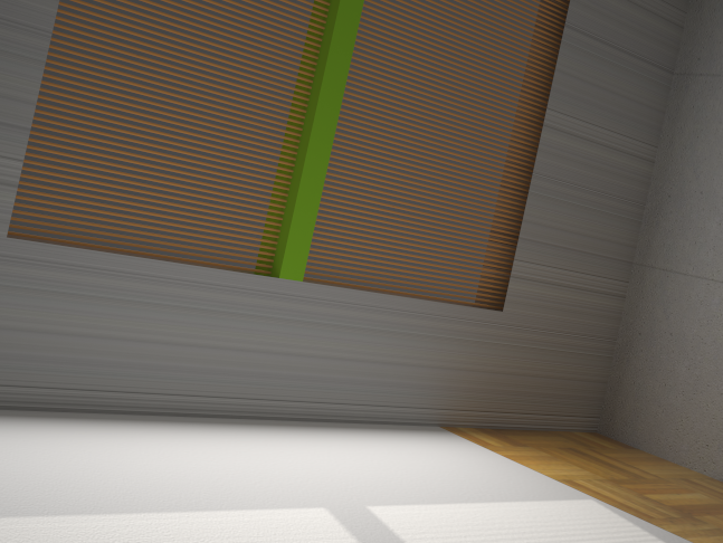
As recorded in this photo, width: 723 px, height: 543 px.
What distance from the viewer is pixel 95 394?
4.13 m

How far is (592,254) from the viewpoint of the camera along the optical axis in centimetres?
594

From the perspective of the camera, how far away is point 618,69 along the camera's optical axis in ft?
19.0

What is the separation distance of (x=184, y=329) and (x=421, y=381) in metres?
1.47

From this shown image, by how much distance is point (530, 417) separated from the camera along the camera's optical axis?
230 inches

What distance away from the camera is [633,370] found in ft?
20.1

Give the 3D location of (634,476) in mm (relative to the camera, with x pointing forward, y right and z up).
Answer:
(5218, 1421, -1064)

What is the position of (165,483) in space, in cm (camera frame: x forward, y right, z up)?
(345, -67, -72)

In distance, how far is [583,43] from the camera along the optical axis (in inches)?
219

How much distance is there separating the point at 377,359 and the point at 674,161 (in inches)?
94.2

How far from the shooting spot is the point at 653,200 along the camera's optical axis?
6.14 metres

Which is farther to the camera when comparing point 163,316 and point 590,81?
point 590,81

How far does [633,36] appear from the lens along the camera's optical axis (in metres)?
5.82

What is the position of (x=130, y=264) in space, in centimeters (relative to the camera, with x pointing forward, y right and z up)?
(411, -96, 3)

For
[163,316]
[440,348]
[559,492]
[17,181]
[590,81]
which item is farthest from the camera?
[590,81]

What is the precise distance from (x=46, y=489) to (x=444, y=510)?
4.92 feet

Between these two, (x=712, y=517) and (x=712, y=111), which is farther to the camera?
(x=712, y=111)

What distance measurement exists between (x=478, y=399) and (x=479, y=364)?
20 cm

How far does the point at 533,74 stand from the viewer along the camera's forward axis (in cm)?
569

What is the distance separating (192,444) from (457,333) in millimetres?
1835

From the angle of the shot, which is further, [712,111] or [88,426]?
[712,111]

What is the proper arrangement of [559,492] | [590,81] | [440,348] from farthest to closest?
[590,81] > [440,348] > [559,492]

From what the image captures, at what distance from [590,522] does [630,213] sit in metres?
2.51
